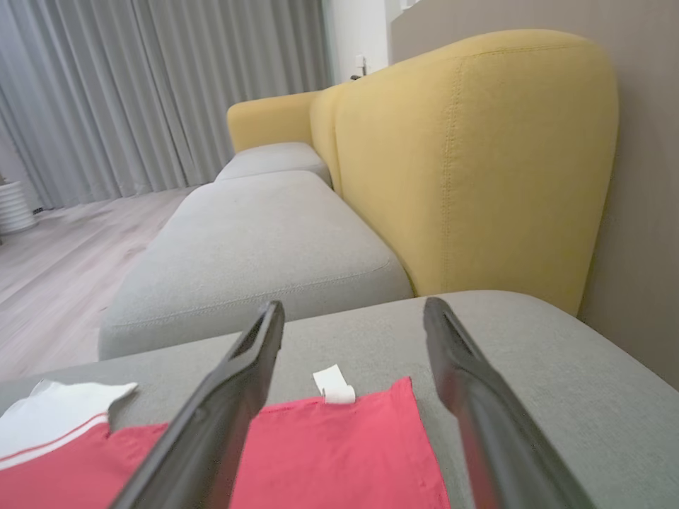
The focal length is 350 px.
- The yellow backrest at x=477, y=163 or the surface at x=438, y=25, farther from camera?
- The surface at x=438, y=25 is further away.
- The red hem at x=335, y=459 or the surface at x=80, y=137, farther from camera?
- The surface at x=80, y=137 is further away.
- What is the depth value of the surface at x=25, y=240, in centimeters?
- Estimated at 245.4 cm.
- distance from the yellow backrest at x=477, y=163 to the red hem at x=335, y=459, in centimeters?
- Around 43.3 cm.
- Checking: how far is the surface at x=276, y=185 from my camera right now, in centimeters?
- Maybe 121.7 cm.
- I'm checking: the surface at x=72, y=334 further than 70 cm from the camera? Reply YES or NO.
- YES
